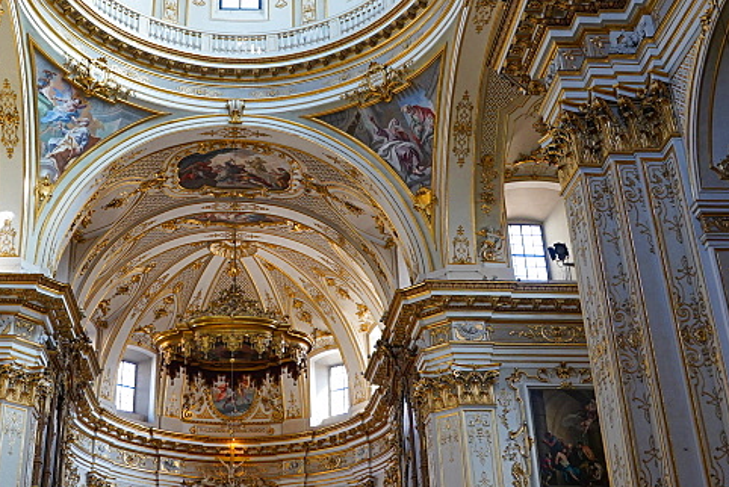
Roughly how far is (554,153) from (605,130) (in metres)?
0.78

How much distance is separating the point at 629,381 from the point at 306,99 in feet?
37.2

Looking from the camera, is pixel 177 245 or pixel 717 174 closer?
pixel 717 174

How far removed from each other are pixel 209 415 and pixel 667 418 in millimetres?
20112

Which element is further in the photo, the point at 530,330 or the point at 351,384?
the point at 351,384

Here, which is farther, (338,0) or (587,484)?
(338,0)

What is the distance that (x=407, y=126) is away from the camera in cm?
1896

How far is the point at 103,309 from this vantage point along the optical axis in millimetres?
24849

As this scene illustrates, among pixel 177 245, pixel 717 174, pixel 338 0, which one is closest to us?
pixel 717 174

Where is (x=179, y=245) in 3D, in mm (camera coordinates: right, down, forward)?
(-4456, 58, 24814)

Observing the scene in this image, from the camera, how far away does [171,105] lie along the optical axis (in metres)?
18.8

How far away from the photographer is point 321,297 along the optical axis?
88.5 ft

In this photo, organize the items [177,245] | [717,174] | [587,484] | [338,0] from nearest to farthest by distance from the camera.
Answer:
[717,174] < [587,484] < [338,0] < [177,245]

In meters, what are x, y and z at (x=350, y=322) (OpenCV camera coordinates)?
(-0.40, 2.03, 27.01)

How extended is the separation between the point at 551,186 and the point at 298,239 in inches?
260

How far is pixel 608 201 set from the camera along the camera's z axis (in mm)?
9910

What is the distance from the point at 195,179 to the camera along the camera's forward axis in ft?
69.4

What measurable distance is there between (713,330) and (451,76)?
9.72m

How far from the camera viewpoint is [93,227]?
69.5 feet

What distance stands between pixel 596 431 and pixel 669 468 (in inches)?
363

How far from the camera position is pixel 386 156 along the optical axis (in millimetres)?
19313

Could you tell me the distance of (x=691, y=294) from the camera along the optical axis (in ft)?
30.2

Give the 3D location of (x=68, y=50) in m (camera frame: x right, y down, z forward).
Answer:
(-5.12, -3.35, 17.59)
